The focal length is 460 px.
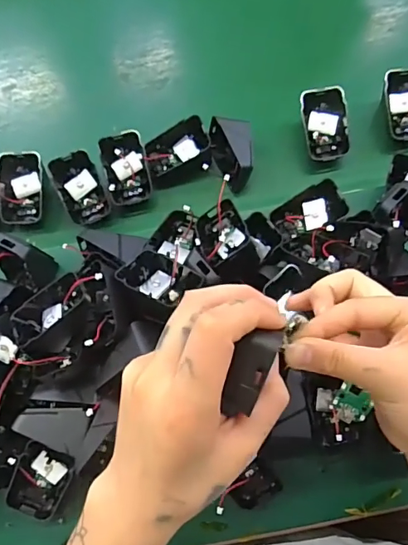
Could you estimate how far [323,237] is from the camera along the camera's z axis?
41.0cm

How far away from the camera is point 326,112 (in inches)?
19.13

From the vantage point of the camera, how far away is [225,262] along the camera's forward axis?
1.282ft

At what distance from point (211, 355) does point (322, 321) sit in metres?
0.095

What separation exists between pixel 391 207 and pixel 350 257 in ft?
0.175

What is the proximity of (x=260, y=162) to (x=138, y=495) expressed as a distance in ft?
1.266

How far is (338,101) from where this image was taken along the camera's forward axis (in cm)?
47.7

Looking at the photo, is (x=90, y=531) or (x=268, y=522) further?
(x=268, y=522)

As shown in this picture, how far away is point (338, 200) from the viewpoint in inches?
16.84

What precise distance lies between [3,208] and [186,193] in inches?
7.29

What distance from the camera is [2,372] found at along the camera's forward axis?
15.84 inches

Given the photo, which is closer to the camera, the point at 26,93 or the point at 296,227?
the point at 296,227

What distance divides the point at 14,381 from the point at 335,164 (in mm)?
382

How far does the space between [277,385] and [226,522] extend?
20.7 cm

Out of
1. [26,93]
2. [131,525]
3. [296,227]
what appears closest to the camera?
[131,525]

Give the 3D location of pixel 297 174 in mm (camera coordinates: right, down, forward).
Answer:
(100, -103, 498)

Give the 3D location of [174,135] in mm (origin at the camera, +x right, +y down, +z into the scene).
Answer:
(-30, -140, 492)

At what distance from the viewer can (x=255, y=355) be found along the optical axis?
205mm

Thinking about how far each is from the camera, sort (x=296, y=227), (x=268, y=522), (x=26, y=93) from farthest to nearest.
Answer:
(x=26, y=93)
(x=296, y=227)
(x=268, y=522)

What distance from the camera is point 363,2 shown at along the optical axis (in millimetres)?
664

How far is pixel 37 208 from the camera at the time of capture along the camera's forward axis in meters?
0.485

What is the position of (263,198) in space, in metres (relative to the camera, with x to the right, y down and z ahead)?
(0.062, -0.075, 0.485)

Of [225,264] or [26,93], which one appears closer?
[225,264]
